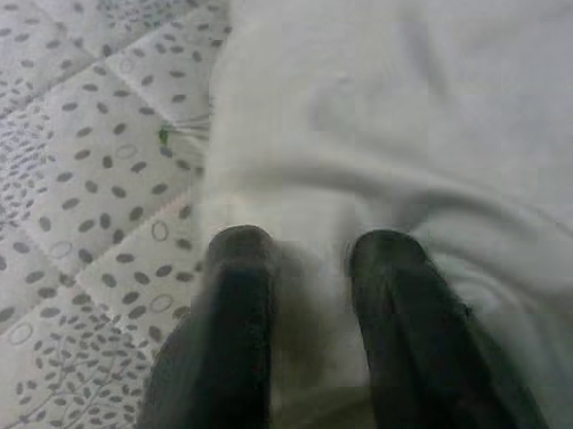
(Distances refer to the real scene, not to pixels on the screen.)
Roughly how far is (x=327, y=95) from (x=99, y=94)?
0.642 ft

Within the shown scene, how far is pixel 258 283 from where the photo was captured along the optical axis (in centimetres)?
7.4

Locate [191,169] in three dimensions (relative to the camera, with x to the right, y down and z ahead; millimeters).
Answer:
(-54, -25, 259)

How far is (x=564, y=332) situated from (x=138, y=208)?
20.9 cm

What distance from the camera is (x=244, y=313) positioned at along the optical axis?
0.067 meters

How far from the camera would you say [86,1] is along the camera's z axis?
291 mm

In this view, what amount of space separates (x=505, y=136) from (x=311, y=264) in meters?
0.051

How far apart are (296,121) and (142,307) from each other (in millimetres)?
149

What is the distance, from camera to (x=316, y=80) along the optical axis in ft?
0.398

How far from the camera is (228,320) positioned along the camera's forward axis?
0.212 ft

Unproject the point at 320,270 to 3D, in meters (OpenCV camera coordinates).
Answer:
(0.007, 0.012, 0.097)

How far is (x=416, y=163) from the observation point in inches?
4.09

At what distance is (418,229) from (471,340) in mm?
39

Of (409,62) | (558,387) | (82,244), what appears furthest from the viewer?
(82,244)

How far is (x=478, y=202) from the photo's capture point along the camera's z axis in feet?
0.312

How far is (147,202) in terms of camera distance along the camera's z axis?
0.248m

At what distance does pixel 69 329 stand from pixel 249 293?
183mm

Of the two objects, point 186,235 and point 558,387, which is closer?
point 558,387

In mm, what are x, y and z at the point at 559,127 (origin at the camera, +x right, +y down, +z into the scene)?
(58, -18, 97)

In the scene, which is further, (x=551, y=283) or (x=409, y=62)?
(x=409, y=62)

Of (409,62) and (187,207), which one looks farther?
(187,207)

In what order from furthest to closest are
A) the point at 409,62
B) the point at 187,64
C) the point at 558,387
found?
the point at 187,64 → the point at 409,62 → the point at 558,387

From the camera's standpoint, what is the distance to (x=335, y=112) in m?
0.114
